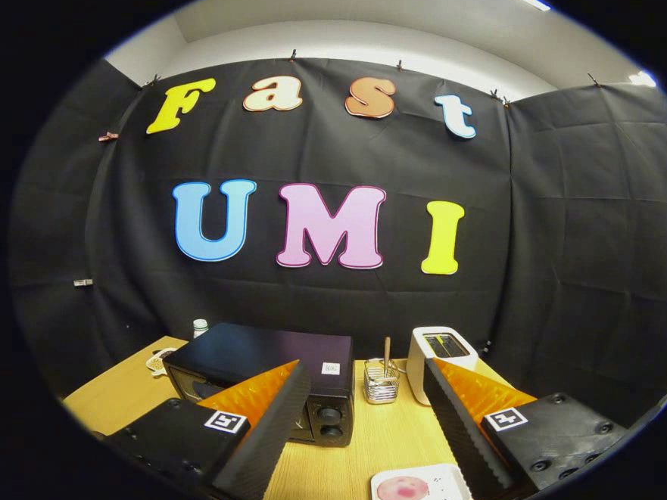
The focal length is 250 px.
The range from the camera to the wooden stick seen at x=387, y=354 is 56 cm.
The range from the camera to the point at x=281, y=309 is 82 cm.
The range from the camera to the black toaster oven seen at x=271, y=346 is 43 cm.
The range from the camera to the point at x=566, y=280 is 61 cm.
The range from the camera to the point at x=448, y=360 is 41 cm.
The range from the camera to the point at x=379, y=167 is 83 cm.
